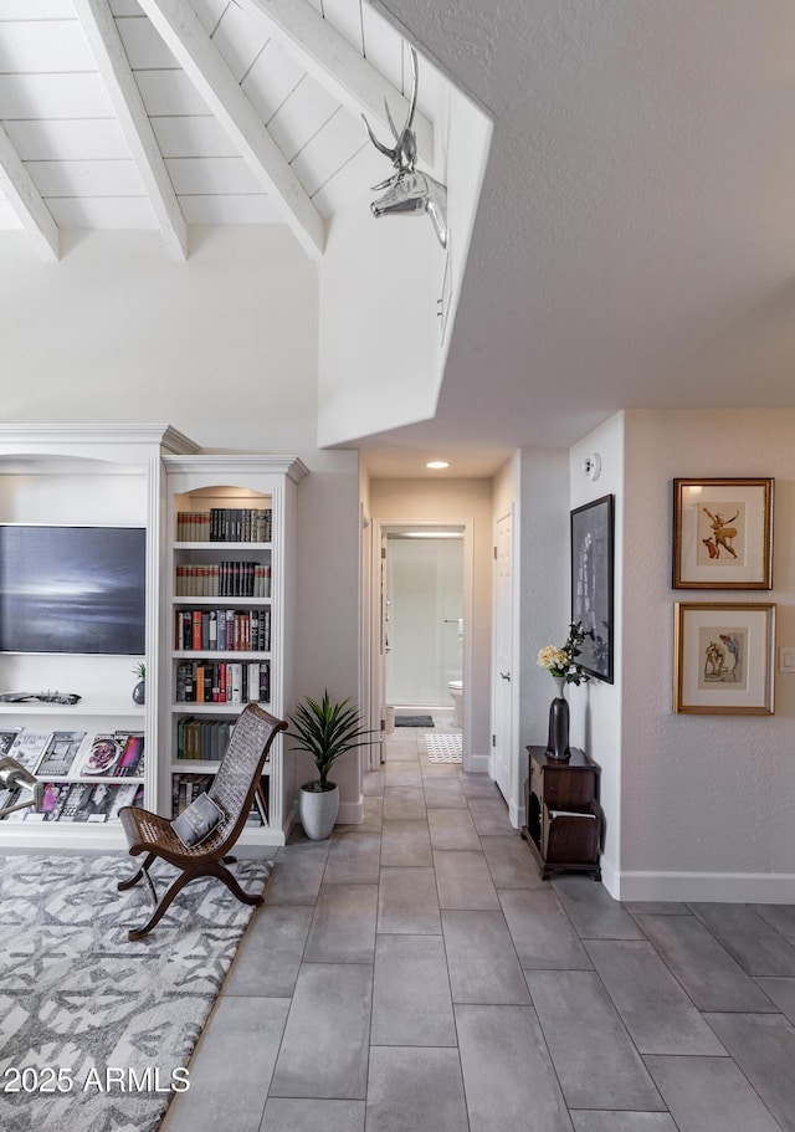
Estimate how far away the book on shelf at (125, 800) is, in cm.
366.2
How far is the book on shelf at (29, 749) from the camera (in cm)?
375.6
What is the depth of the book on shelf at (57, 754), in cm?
373.0
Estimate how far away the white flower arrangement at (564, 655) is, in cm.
351.6
